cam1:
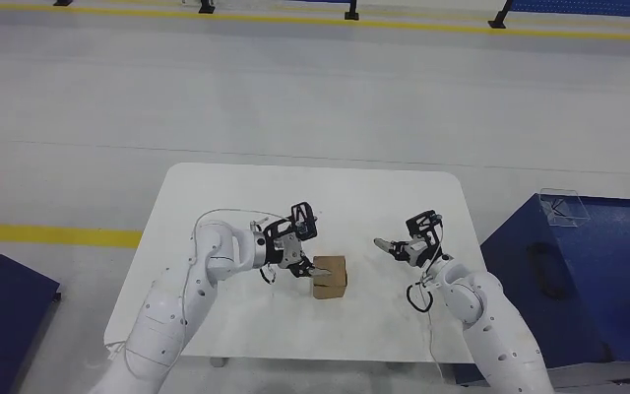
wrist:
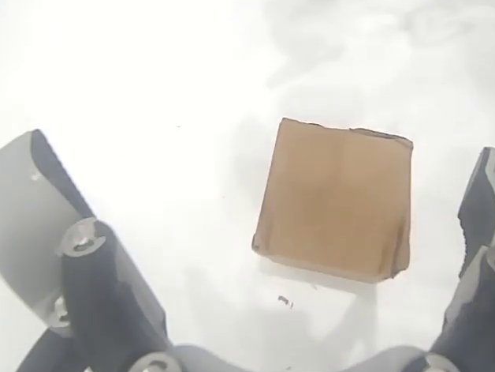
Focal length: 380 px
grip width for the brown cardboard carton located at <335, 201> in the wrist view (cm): 8.1
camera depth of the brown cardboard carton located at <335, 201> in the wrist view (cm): 21.0
